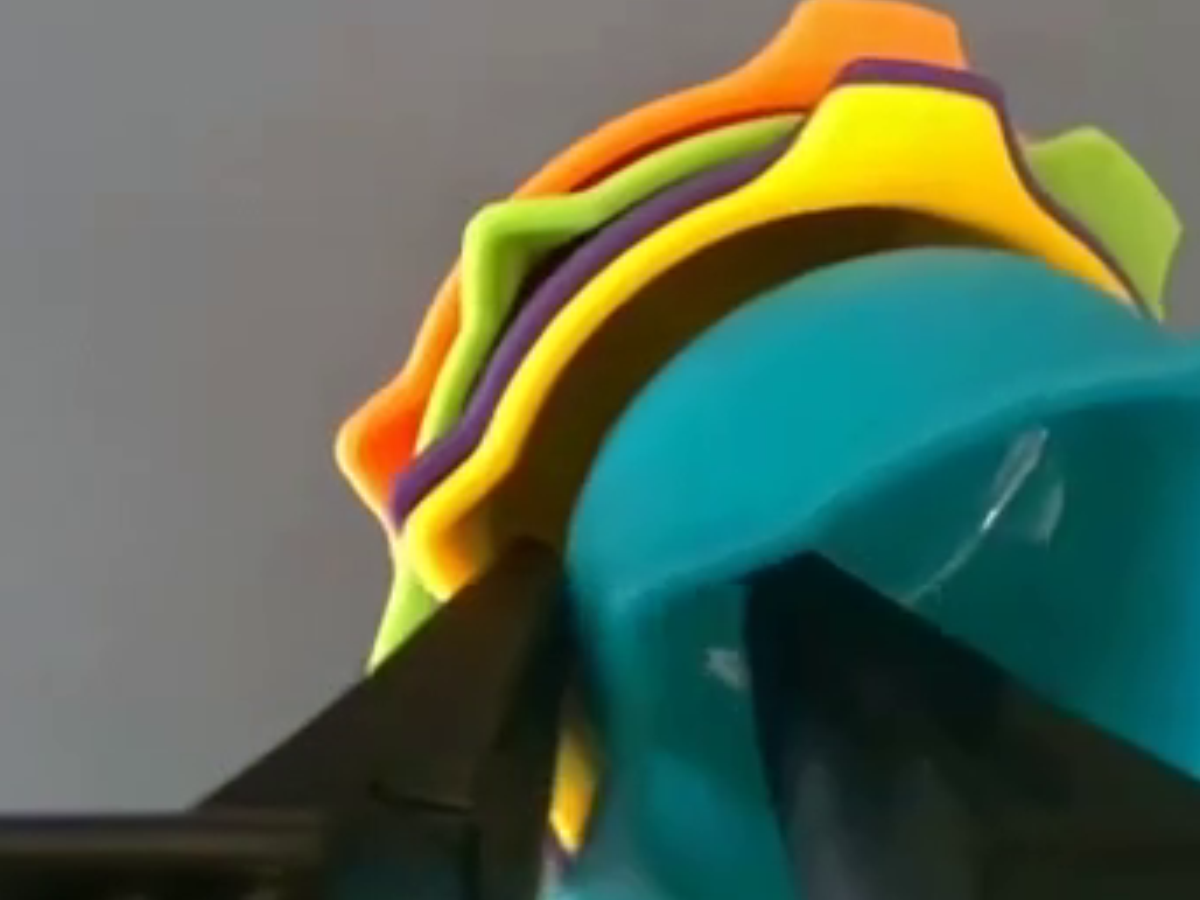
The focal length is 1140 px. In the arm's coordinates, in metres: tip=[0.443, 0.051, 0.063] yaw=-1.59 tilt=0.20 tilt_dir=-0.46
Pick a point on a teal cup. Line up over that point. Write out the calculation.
Teal cup: pixel (1068, 516)
Where the gripper would land: (657, 586)
Offset right in the picture ≈ 0.040 m
Offset up in the picture ≈ 0.007 m
Picture right, in the arm's axes = (cos(yaw), sin(yaw)) = (cos(-1.59), sin(-1.59)) = (-0.019, -1.000)
Picture up, in the arm's axes = (-sin(yaw), cos(yaw)) = (1.000, -0.019)
Move = offset right · picture right + offset up · picture up = 0.040 · (-0.019, -1.000) + 0.007 · (1.000, -0.019) = (0.006, -0.040) m
New position = tip + move = (0.443, 0.051) + (0.006, -0.040) = (0.449, 0.011) m
Length of the move = √(0.006² + (-0.040)²) = 0.040 m
Lined up before moving (within 0.02 m)? 0.040 ≥ 0.02, so no
